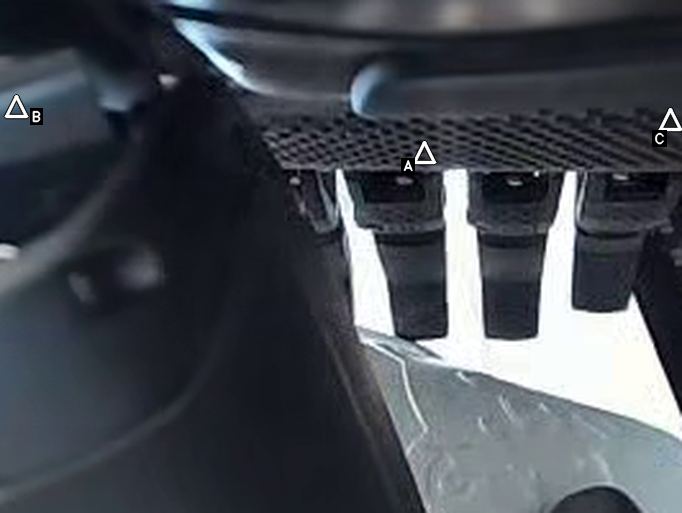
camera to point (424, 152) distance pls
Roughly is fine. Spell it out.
Eight centimetres.
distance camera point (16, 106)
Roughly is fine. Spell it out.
Six centimetres.
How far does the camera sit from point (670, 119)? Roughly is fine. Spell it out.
Seven centimetres.
